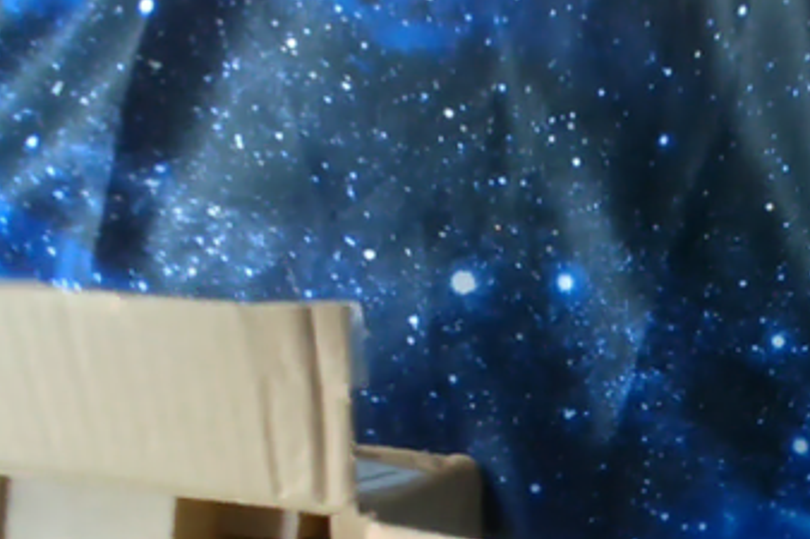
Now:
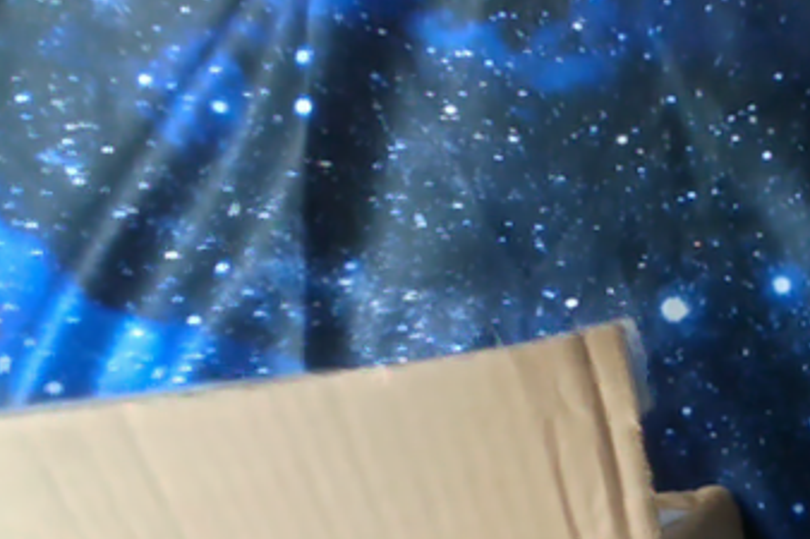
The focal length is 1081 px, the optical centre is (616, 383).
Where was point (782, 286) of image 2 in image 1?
[565, 284]
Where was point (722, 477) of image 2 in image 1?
[472, 447]
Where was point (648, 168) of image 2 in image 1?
[467, 146]
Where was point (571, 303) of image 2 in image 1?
[369, 254]
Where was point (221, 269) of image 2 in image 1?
[31, 143]
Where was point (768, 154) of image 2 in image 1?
[577, 161]
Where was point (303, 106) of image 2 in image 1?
[146, 4]
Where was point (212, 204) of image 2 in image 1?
[37, 78]
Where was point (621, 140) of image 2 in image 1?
[448, 113]
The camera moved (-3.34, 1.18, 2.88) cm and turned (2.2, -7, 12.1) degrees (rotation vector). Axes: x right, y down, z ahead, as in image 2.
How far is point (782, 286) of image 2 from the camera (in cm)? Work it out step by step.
Match in image 1: (565, 284)
Lens distortion: small
Corrected for the turn = (565, 284) rotated by (-2.2, 7, -12.1) degrees = (681, 324)
Shift in x = 681 − 782 = -101 px
Pixels from centre = 681 − 616 = 65 px
Depth = (focal length × move right − pixels from centre × move ahead) ÷ shift = (1081 × (-3.34) − 65 × 2.88) ÷ (-101) = (-3610.54 − 187.2) ÷ (-101) = -3797.74 ÷ (-101) = 37.6 cm
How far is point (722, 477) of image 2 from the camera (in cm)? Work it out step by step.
Match in image 1: (472, 447)
Lens distortion: small
Corrected for the turn = (472, 447) rotated by (-2.2, 7, -12.1) degrees = (625, 503)
Shift in x = 625 − 722 = -97 px
Pixels from centre = 625 − 616 = 9 px
Depth = (focal length × move right − pixels from centre × move ahead) ÷ shift = (1081 × (-3.34) − 9 × 2.88) ÷ (-97) = (-3610.54 − 25.92) ÷ (-97) = -3636.46 ÷ (-97) = 37.5 cm
